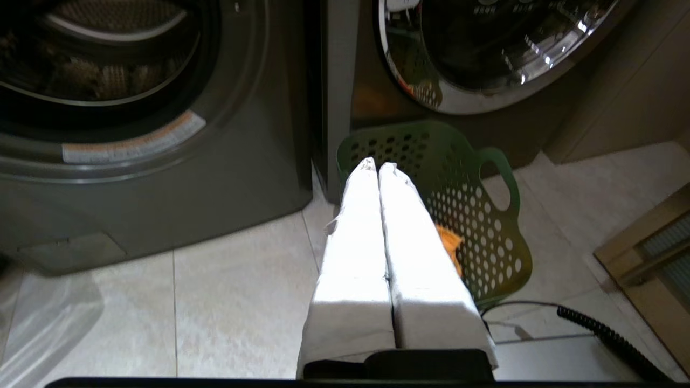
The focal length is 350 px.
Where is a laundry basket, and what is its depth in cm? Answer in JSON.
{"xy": [469, 215], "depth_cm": 72.9}
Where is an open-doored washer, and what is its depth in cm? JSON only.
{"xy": [161, 161], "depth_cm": 66.0}
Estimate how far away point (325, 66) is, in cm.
63.0
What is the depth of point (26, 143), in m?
0.57
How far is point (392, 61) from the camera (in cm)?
61.5
